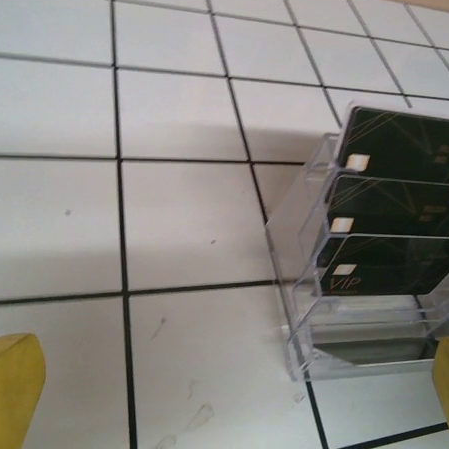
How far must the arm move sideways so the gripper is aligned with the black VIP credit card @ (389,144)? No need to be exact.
right by 8 centimetres
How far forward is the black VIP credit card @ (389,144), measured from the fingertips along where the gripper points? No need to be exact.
13 centimetres
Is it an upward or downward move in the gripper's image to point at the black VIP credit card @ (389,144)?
up
